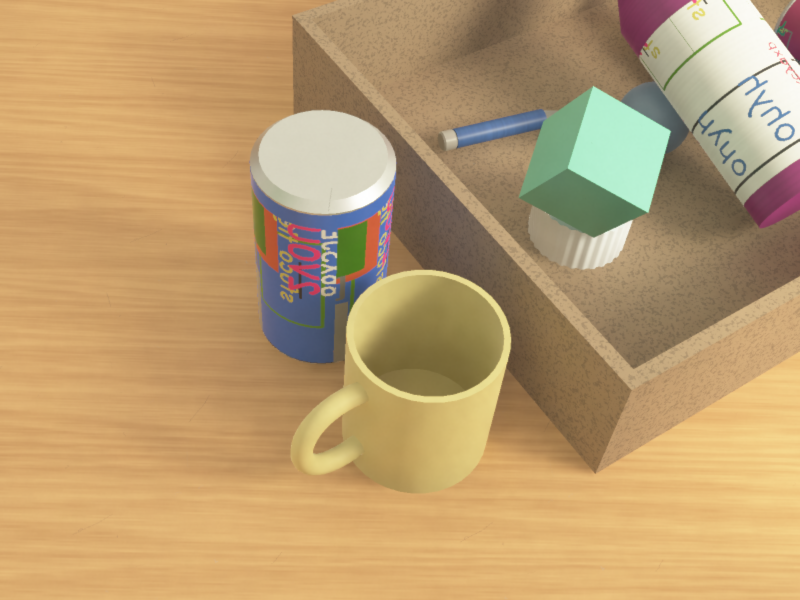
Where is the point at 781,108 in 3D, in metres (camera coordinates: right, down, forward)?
(0.203, -0.102, 0.561)

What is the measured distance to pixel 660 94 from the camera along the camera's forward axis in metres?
0.629

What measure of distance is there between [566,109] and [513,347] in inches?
5.05

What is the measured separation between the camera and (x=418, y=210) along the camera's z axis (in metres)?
0.570

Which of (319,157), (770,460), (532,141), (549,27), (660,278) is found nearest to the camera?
(319,157)

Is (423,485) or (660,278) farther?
(660,278)

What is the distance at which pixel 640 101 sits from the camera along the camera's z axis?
2.069ft

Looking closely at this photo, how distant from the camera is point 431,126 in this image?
0.664m

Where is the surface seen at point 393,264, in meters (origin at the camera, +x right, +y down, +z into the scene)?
(-0.004, -0.020, 0.595)

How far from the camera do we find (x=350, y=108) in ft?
1.942

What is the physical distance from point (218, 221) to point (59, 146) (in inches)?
4.53

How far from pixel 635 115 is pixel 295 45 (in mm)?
208

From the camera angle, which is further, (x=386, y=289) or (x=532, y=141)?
(x=532, y=141)

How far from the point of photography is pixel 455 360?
1.741 feet

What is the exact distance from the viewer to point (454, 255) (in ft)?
1.822

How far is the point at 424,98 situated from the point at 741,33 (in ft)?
0.661

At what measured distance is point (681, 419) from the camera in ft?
1.768
